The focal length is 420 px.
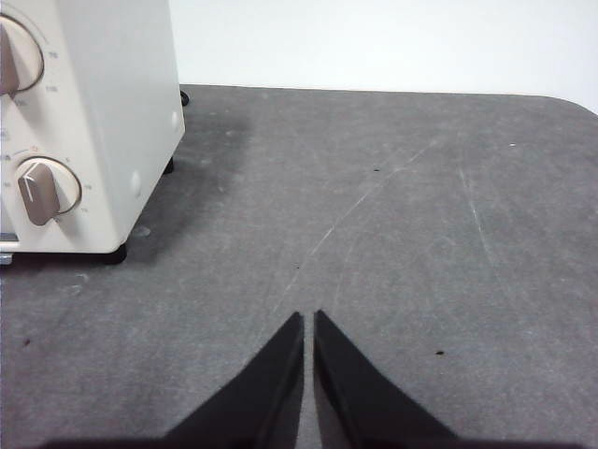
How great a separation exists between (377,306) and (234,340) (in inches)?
3.87

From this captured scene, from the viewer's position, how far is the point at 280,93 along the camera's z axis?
67.0 centimetres

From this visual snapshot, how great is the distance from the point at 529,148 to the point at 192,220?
41.9 centimetres

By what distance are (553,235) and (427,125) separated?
25.8 cm

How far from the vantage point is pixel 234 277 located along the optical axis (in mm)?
307

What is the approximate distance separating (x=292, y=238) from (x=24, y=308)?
19.2 cm

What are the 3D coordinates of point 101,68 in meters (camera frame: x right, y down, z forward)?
(-0.118, -0.089, 0.243)

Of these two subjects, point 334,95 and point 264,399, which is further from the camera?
point 334,95

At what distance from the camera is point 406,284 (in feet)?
1.014

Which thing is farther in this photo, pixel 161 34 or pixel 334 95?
pixel 334 95

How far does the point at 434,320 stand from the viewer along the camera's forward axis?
0.281 metres

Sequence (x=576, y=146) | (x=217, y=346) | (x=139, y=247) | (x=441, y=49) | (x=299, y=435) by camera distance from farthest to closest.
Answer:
(x=441, y=49) > (x=576, y=146) > (x=139, y=247) > (x=217, y=346) > (x=299, y=435)

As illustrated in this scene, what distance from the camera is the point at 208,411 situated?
0.238ft

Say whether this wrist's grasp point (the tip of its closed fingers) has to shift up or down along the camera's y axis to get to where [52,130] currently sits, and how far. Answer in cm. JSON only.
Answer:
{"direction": "up", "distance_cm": 8.0}

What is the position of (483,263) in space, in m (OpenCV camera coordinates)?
(0.140, 0.032, 0.334)

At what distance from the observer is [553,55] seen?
0.655m

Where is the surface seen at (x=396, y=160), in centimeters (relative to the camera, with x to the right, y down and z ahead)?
(10.3, -7.2, 48.2)

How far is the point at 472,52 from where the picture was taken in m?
0.657

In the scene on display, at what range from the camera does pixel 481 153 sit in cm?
50.6

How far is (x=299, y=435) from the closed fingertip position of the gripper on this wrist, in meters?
0.118

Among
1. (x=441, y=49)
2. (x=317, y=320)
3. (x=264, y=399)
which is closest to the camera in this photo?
(x=264, y=399)

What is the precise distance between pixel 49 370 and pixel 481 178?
0.418 meters

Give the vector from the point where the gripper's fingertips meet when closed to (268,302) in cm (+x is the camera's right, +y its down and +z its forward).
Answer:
(-2.7, 2.5, 16.4)

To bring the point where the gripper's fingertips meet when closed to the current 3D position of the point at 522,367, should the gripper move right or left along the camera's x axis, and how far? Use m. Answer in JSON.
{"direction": "right", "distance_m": 0.128}

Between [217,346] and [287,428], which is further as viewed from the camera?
[217,346]

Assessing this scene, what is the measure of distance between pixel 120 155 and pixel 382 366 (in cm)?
21.0

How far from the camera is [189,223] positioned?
36.2cm
